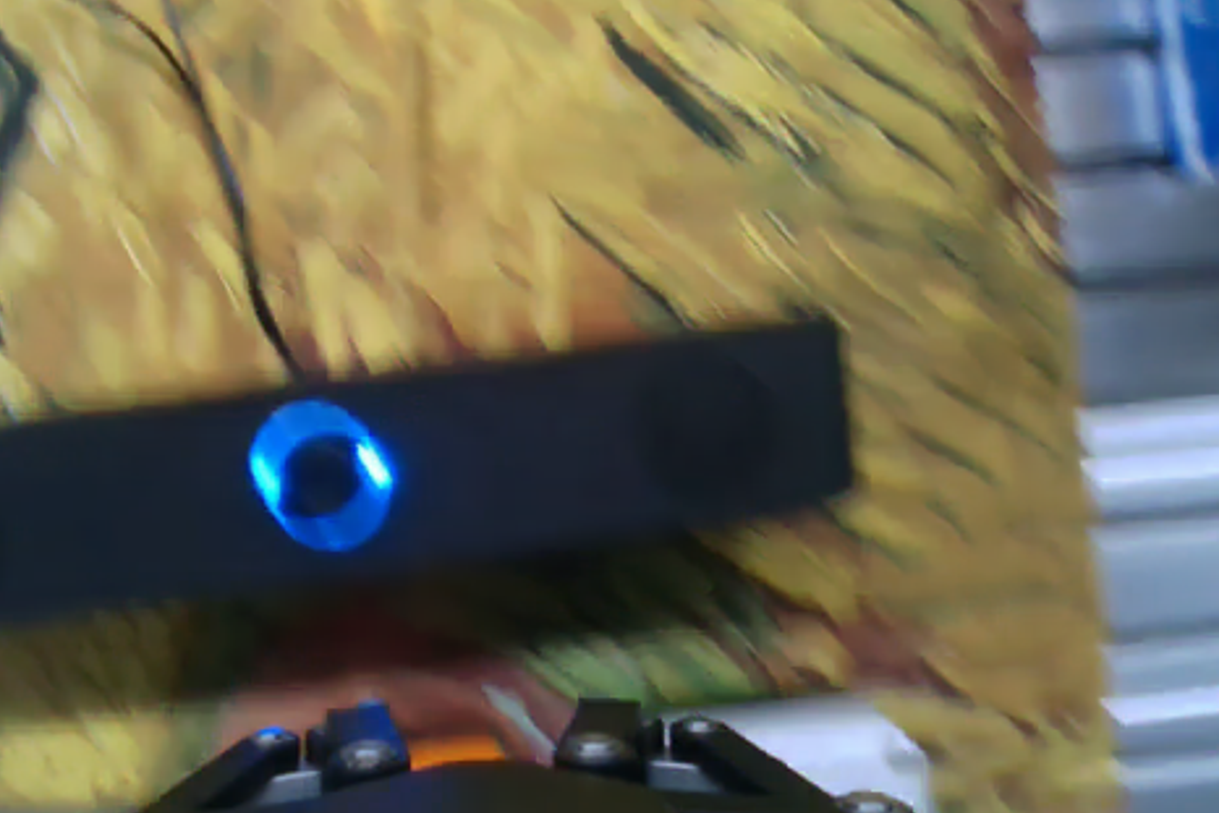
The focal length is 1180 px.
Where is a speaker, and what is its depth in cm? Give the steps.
Location: (398, 474)
Opposite edges: (296, 388), (322, 583)
Span in pixels = √((322 - 296)² + (583 - 388)²) = 197 px
Actual span ≈ 5.5 cm
Distance from the camera = focal length × actual span / span in pixels = 1180 × 5.5 / 197 = 32.9 cm
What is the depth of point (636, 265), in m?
0.391
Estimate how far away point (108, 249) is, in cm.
38.7
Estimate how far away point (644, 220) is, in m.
0.392
